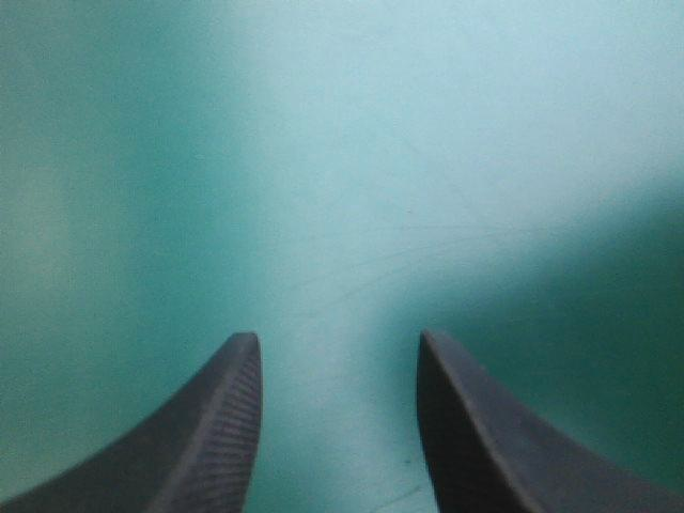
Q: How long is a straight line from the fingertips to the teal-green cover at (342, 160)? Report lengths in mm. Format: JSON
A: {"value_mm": 249}
